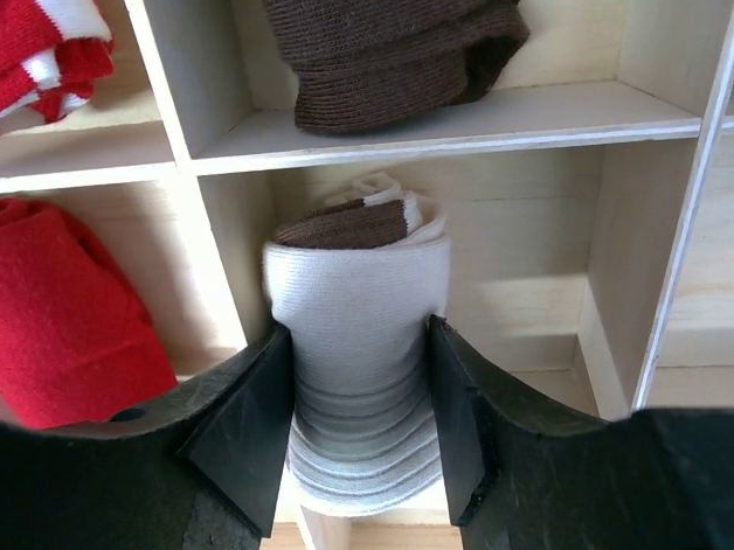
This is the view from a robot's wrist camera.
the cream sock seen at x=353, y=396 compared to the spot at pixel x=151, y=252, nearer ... cream sock seen at x=353, y=396
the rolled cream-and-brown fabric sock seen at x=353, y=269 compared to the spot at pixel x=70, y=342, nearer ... rolled cream-and-brown fabric sock seen at x=353, y=269
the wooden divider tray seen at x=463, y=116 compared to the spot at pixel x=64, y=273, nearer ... wooden divider tray seen at x=463, y=116
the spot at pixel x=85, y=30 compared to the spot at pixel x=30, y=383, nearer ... spot at pixel x=85, y=30
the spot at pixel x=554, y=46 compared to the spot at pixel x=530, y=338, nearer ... spot at pixel x=554, y=46
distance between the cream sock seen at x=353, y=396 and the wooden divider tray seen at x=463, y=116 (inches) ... 3.0
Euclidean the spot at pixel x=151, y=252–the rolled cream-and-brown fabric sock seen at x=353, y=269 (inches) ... 3.7
